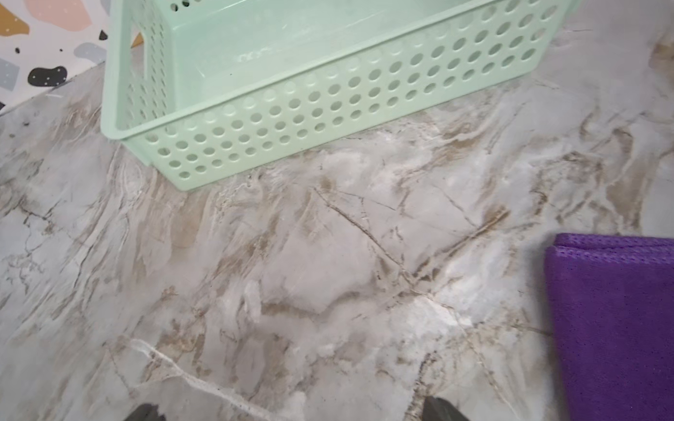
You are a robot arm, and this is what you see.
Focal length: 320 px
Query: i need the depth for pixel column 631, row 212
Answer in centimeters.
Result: It's about 23.2 centimetres away.
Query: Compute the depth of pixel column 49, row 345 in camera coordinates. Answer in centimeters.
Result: I'd estimate 22.0 centimetres.
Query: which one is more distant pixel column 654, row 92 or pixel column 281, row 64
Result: Pixel column 281, row 64 is farther.
